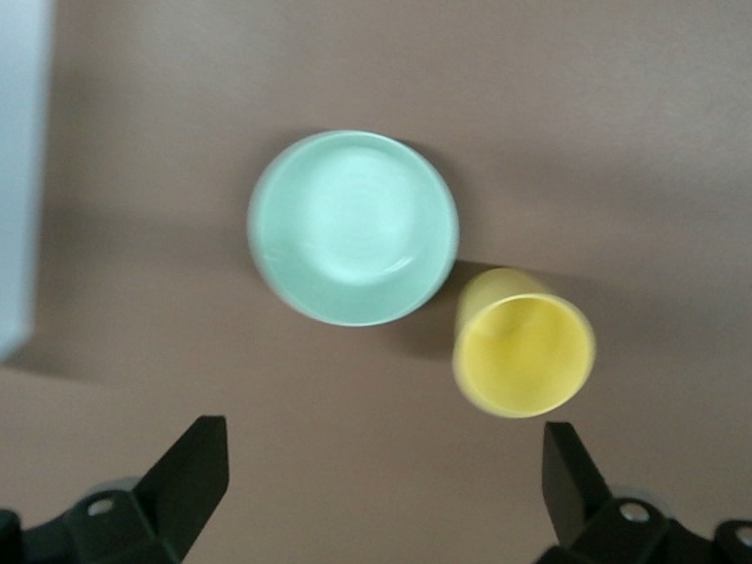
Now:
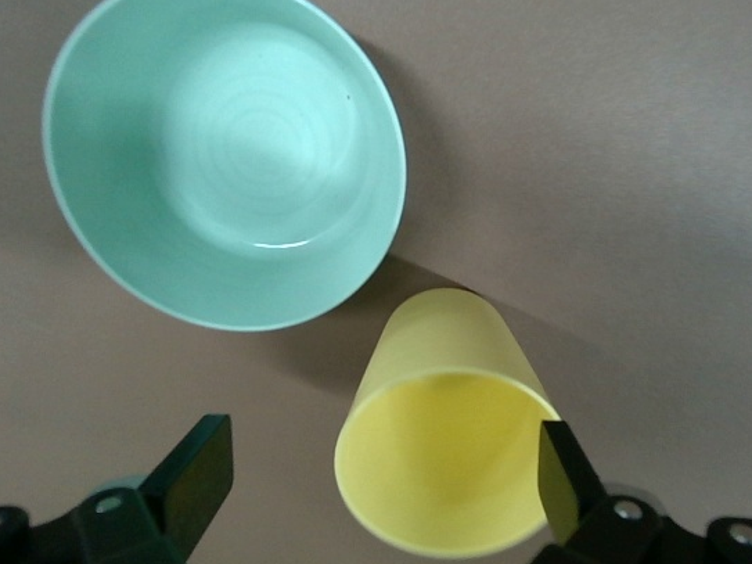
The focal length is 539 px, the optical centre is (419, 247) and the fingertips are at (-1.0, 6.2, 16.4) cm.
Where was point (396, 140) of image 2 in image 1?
[437, 189]
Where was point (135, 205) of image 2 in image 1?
[302, 272]
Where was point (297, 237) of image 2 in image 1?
[391, 265]
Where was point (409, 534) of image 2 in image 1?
[515, 406]
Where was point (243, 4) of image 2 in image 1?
[334, 144]
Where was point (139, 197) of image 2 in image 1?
[302, 267]
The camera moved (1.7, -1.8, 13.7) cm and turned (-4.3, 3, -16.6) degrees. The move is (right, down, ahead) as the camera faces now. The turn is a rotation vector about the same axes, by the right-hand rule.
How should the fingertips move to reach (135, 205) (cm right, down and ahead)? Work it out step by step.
In image 1: (302, 272)
Lens distortion: small
With the camera's turn undone = (302, 272) rotated by (4.3, -3, 16.6) degrees = (276, 193)
Parallax in x = 276 − 135 = 141 px
Pixels from centre = 276 − 419 = -143 px
Depth = (focal length × move right − pixels from centre × move ahead) ÷ parallax = (539 × 1.7 − (-143) × 13.7) ÷ 141 = (916.3 − (-1959.1)) ÷ 141 = 2875.4 ÷ 141 = 20.4 cm
Right of the camera ≈ -10.9 cm
Down from the camera ≈ -1.6 cm
From the fingertips = (right, down, depth) − fingertips = (-10.9, -1.6, 20.4) − (-1.0, 6.2, 16.4) = (-9.9, -7.8, 4.0) cm
Is that point where the fingertips would close? no
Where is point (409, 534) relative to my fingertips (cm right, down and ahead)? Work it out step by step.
In image 1: (515, 406)
Lens distortion: small
With the camera's turn undone = (515, 406) rotated by (4.3, -3, 16.6) degrees = (443, 379)
Parallax in y = 379 − 534 = -155 px
Pixels from centre = 379 − 247 = 132 px
Depth = (focal length × move down − pixels from centre × move ahead) ÷ parallax = (539 × (-1.8) − 132 × 13.7) ÷ (-155) = (-970.2 − 1808.4) ÷ (-155) = -2778.6 ÷ (-155) = 17.9 cm
Right of the camera = (x − centre x) × depth ÷ focal length = (409 − 419) × 17.9 ÷ 539 = -0.3 cm
Down from the camera = (y − centre y) × depth ÷ focal length = (534 − 247) × 17.9 ÷ 539 = 9.5 cm
From the fingertips = (right, down, depth) − fingertips = (-0.3, 9.5, 17.9) − (-1.0, 6.2, 16.4) = (0.7, 3.3, 1.5) cm
Is that point where the fingertips would close? no
